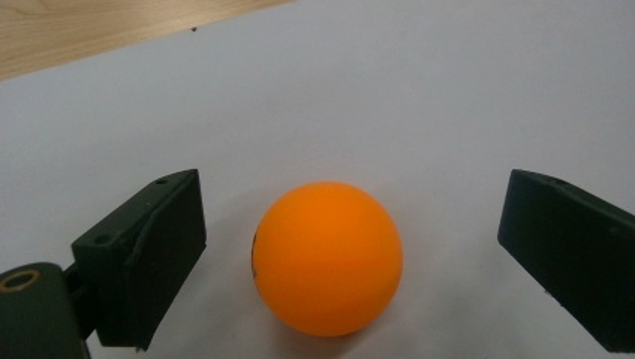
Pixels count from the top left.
**width of the orange ball at (327, 259)? Answer in mm.**
39 mm

